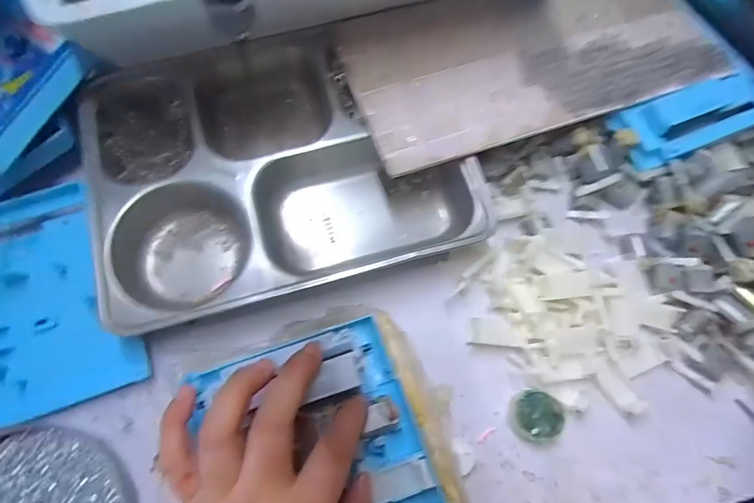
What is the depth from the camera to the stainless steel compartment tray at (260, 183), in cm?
32.6
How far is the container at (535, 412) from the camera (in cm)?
29.2
